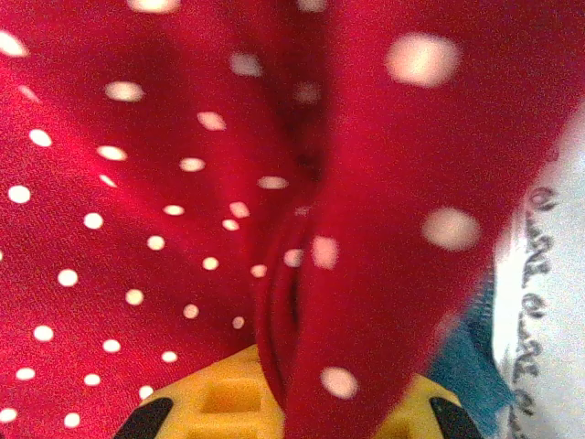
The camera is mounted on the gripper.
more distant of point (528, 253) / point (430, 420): point (528, 253)
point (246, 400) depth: 72 mm
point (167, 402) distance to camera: 62 mm
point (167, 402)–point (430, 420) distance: 44 mm
